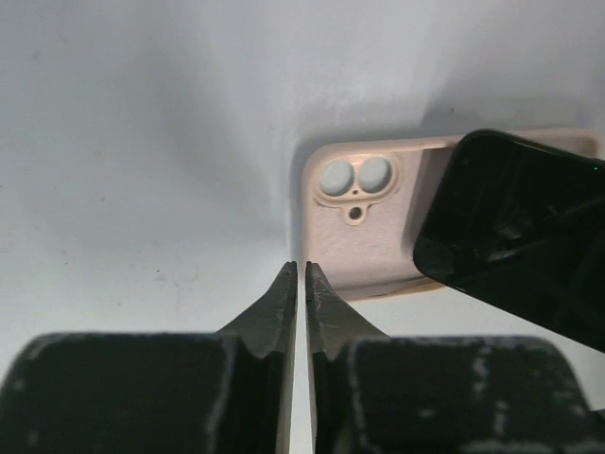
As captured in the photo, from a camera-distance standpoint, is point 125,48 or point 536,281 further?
point 536,281

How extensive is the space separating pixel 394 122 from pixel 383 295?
8.5 centimetres

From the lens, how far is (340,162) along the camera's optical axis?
0.509 ft

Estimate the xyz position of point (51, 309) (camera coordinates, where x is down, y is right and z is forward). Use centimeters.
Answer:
(3.3, -10.4, 15.0)

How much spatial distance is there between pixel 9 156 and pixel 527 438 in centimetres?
15.6

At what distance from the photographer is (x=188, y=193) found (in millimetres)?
145

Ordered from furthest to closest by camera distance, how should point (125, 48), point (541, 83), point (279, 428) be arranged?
point (541, 83), point (125, 48), point (279, 428)

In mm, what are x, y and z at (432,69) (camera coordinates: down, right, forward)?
(-65, 52, 150)

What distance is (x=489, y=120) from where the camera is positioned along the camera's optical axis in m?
0.17

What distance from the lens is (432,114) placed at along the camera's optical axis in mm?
158

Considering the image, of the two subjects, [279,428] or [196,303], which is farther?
[196,303]

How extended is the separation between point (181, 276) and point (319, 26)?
114 mm

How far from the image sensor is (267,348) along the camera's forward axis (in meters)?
0.07

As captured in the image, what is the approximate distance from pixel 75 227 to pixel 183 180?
0.146 ft

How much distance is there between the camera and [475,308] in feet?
0.72

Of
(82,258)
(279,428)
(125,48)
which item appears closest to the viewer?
(279,428)

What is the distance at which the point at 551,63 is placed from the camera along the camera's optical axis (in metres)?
0.16

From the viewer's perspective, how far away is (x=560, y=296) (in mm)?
150

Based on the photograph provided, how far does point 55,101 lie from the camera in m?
0.12

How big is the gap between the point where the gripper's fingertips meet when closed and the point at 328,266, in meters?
0.03

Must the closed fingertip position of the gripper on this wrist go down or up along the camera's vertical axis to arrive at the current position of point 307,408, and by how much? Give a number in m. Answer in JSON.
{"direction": "down", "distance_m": 0.090}

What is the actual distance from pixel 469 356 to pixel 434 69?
0.14 metres

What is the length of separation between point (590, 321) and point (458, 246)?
5.8cm

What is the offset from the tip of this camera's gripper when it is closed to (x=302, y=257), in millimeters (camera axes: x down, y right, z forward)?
(-5, 0, 23)

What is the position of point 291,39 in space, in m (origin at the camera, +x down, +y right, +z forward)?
(-0.068, -0.005, 0.131)

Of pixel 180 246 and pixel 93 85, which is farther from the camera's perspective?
pixel 180 246

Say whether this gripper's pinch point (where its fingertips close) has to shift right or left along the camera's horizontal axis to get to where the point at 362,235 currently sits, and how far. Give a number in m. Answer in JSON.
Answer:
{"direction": "right", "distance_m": 0.029}
